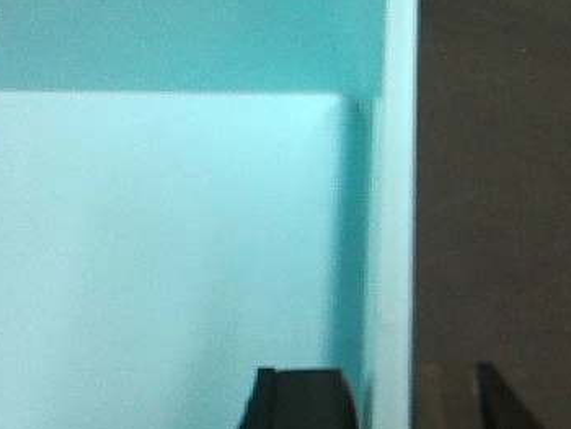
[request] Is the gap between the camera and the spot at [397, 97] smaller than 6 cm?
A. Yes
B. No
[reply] B
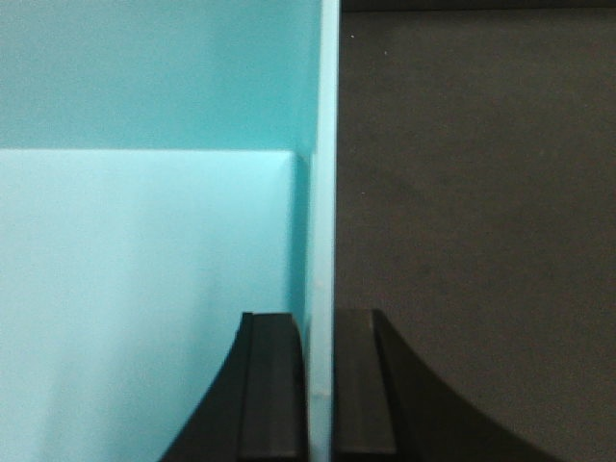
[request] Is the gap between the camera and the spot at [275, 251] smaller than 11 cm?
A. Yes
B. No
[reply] B
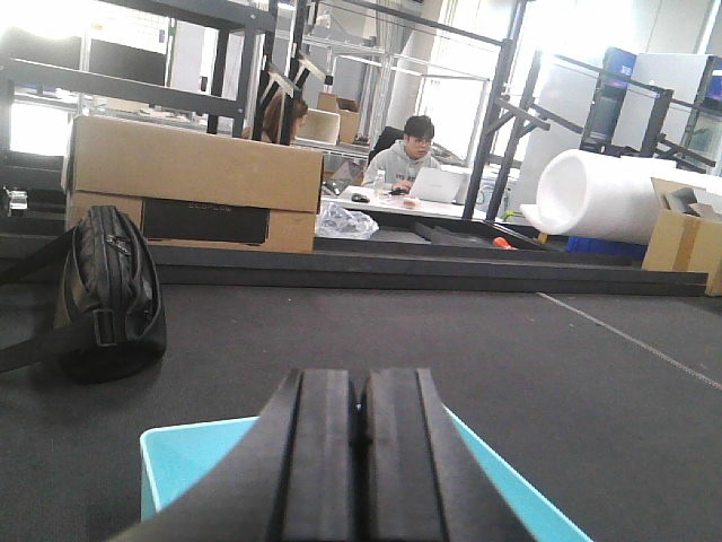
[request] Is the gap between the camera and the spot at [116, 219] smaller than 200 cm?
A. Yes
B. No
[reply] A
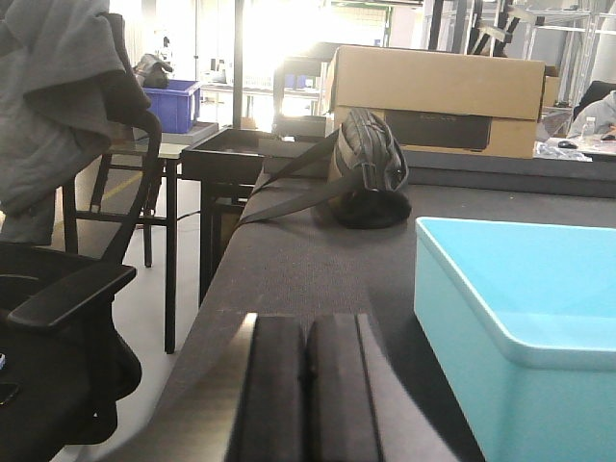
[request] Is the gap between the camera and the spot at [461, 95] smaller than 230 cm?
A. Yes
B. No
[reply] A
